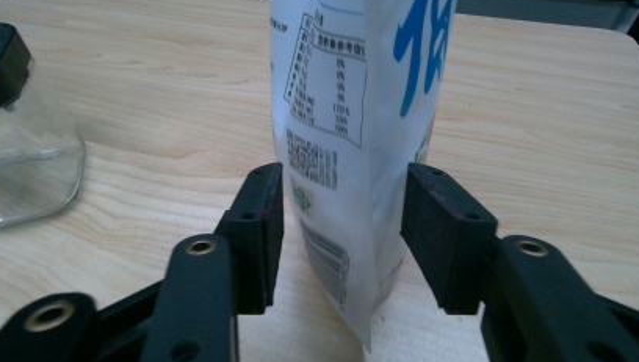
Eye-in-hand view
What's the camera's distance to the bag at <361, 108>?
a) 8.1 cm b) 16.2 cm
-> a
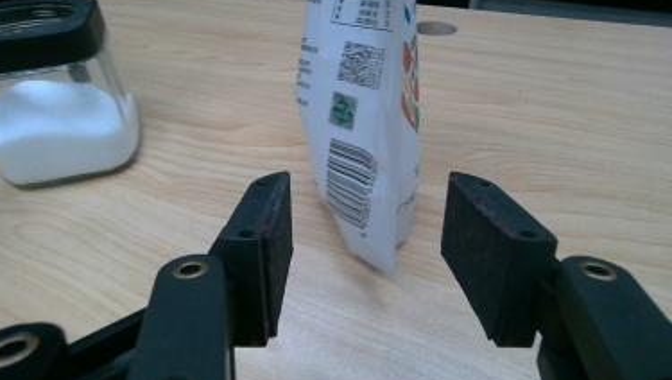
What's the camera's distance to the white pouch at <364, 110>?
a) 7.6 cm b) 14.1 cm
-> b
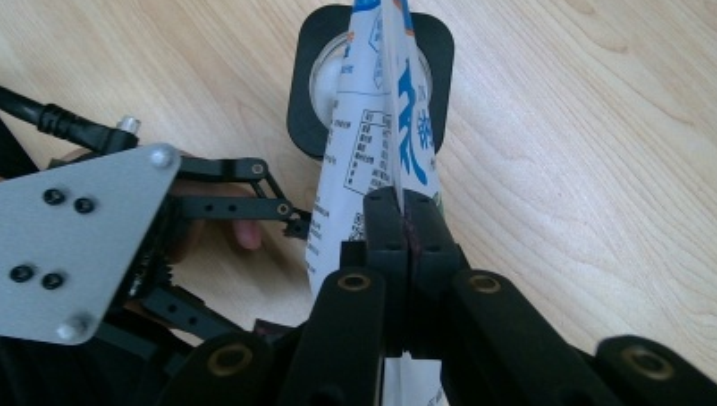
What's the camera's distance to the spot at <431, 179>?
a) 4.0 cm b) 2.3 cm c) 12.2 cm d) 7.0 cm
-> c
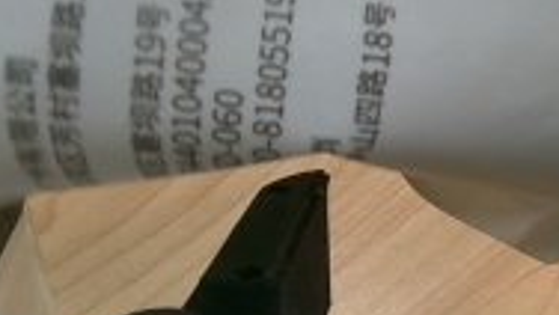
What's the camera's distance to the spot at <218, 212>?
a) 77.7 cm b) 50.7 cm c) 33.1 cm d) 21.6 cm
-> d
